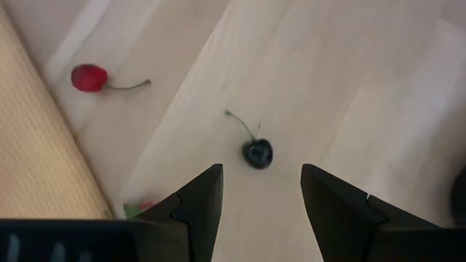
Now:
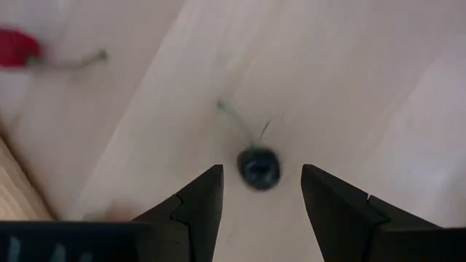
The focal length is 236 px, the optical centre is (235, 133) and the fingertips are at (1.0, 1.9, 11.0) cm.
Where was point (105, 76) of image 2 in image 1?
[149, 95]
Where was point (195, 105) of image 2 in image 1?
[209, 114]
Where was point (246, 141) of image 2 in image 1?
[247, 134]
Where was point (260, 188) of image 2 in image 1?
[258, 168]
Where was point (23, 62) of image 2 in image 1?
[101, 85]
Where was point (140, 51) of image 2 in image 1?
[172, 79]
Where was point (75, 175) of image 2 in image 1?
[123, 168]
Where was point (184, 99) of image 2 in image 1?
[202, 110]
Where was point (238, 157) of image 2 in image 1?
[241, 147]
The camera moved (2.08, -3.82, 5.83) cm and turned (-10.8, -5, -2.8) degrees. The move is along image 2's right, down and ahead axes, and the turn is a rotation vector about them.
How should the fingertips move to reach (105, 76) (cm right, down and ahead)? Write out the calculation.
In image 1: (149, 95)
Lens distortion: small
Without the rotation = (149, 95) rotated by (10.8, 5, 2.8) degrees = (171, 45)
Parallax in x = 171 - 105 = 66 px
Pixels from centre = 171 - 235 = -64 px
Depth = (focal length * move right - pixels from centre * move ahead) / parallax = (236 * 2.08 - (-64) * 5.83) / 66 = (490.88 - (-373.12)) / 66 = 864 / 66 = 13.1 cm
Right of the camera = (x - centre x) * depth / focal length = (105 - 235) * 13.1 / 236 = -7.2 cm
Down from the camera = (y - centre y) * depth / focal length = (76 - 133) * 13.1 / 236 = -3.2 cm
Offset = (right, down, depth) - fingertips = (-7.2, -3.2, 13.1) - (1.0, 1.9, 11.0) = (-8.2, -5.1, 2.1) cm
Would closing now pinch that exact spot? no
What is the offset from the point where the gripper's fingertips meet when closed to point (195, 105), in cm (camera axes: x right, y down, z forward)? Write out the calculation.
In image 1: (209, 114)
Lens distortion: small
Without the rotation = (209, 114) rotated by (10.8, 5, 2.8) degrees = (231, 67)
Parallax in y = 67 - 105 = -38 px
Pixels from centre = 67 - 133 = -66 px
Depth = (focal length * move down - pixels from centre * move ahead) / parallax = (236 * (-3.82) - (-66) * 5.83) / (-38) = (-901.52 - (-384.78)) / (-38) = -516.74 / (-38) = 13.6 cm
Right of the camera = (x - centre x) * depth / focal length = (195 - 235) * 13.6 / 236 = -2.3 cm
Down from the camera = (y - centre y) * depth / focal length = (105 - 133) * 13.6 / 236 = -1.6 cm
Offset = (right, down, depth) - fingertips = (-2.3, -1.6, 13.6) - (1.0, 1.9, 11.0) = (-3.3, -3.5, 2.6) cm
Would closing now pinch that exact spot? no
